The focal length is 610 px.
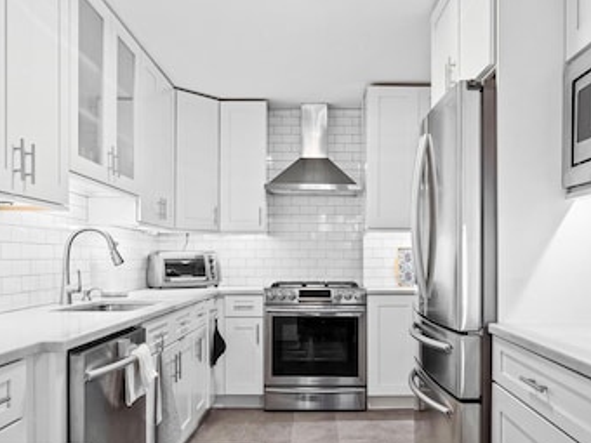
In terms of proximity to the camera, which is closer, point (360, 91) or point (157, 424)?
point (157, 424)

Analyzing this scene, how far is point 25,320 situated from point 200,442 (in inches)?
67.9

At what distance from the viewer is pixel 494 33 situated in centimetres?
225

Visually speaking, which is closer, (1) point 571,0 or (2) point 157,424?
(1) point 571,0

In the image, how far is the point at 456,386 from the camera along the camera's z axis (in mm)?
2126

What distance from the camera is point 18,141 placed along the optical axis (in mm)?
2251

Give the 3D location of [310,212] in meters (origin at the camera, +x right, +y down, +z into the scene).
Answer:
(0.13, -0.07, 5.24)

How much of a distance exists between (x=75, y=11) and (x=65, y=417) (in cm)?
183

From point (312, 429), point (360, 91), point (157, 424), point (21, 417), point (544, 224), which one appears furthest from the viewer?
point (360, 91)

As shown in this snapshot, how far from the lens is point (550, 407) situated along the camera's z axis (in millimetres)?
1587

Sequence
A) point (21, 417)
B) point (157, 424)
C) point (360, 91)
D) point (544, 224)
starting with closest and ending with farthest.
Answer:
point (21, 417) < point (544, 224) < point (157, 424) < point (360, 91)

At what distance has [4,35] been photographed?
2.18 metres

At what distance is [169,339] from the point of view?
3030 millimetres

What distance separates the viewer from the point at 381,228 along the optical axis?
15.0 ft

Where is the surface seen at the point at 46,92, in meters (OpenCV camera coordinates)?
(-0.97, -0.49, 2.47)

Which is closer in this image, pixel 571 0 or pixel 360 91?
pixel 571 0

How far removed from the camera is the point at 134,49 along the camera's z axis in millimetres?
3704

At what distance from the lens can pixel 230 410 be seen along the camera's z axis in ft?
14.7

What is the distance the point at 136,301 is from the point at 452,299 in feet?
6.04

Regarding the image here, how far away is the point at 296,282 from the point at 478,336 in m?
2.96

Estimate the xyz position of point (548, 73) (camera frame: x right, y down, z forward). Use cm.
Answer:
(92, -53, 221)

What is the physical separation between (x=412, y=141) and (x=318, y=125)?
919mm

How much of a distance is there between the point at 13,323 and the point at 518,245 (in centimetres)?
185
